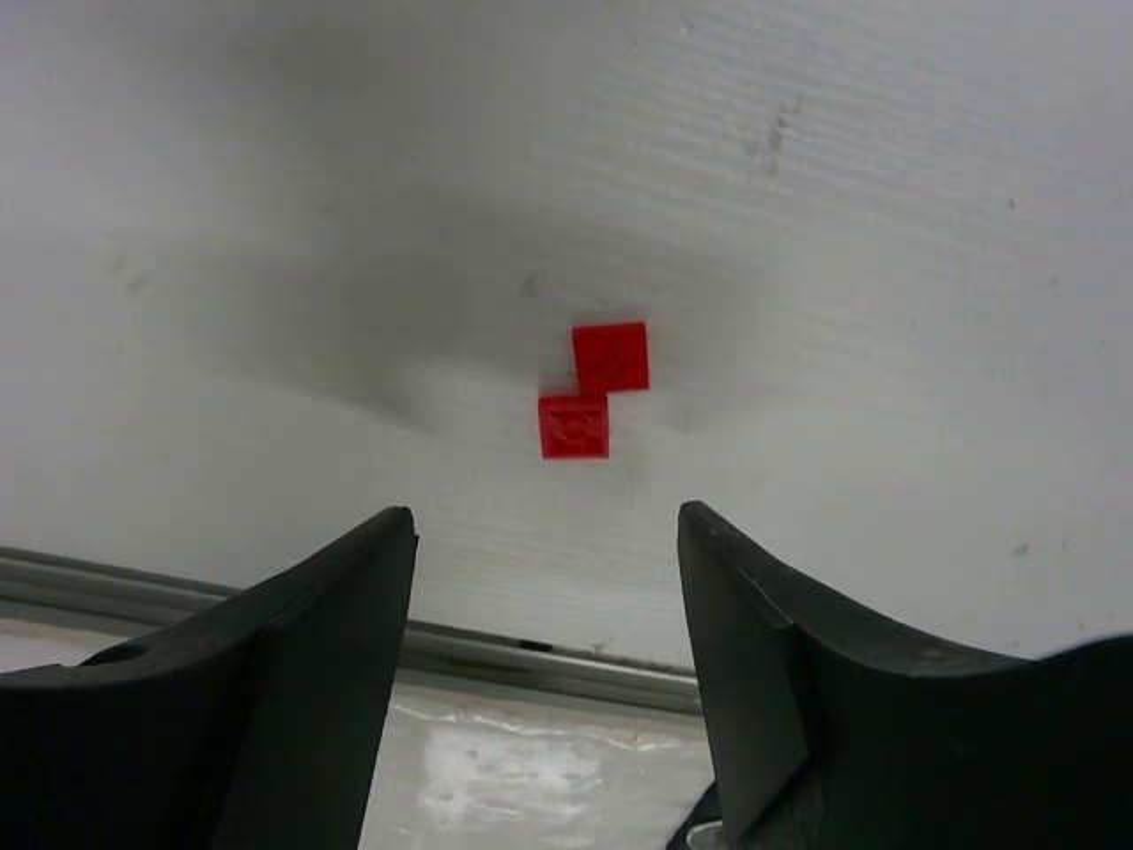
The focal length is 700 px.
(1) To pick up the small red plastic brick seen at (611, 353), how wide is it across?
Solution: 1.5 cm
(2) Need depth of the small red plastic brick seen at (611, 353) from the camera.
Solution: 15.2 cm
